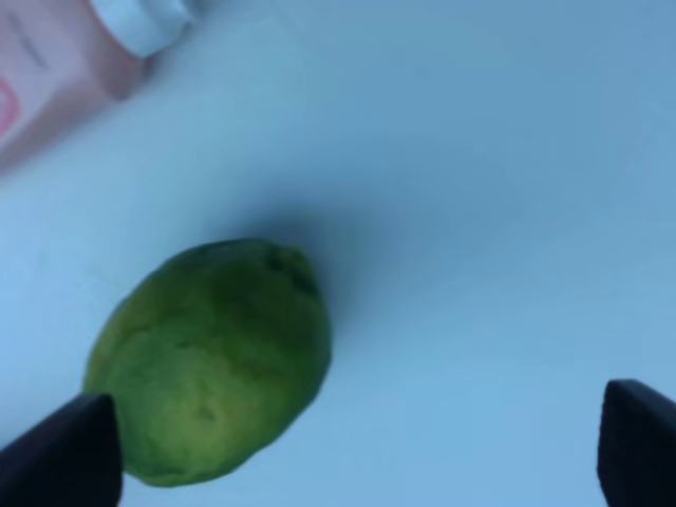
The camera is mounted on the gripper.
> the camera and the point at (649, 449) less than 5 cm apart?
no
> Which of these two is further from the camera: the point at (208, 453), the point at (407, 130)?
the point at (407, 130)
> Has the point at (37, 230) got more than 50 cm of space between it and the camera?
no
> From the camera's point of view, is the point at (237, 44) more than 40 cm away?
no
